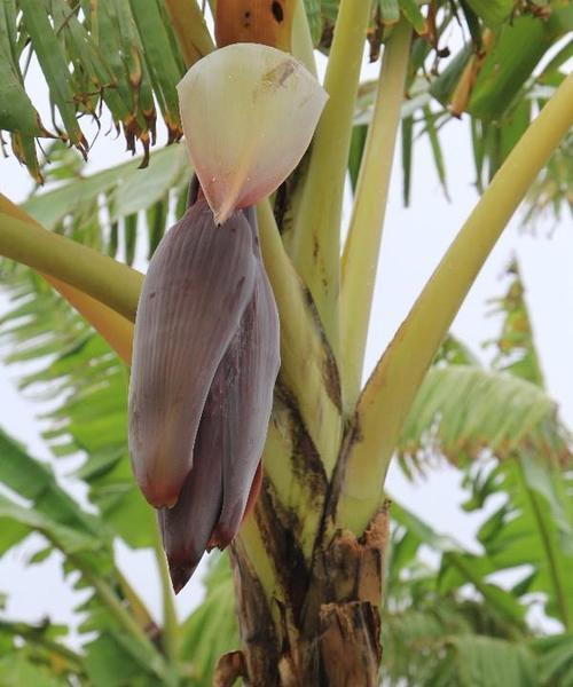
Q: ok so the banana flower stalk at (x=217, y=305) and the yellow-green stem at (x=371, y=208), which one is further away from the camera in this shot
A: The yellow-green stem
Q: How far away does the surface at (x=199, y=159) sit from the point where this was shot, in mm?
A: 1333 mm
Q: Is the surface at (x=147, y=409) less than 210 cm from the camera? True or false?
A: True
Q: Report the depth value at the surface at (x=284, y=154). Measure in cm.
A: 135.3 cm
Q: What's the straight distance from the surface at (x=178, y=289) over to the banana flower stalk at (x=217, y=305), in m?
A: 0.035 m
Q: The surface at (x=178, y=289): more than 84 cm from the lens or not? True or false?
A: True
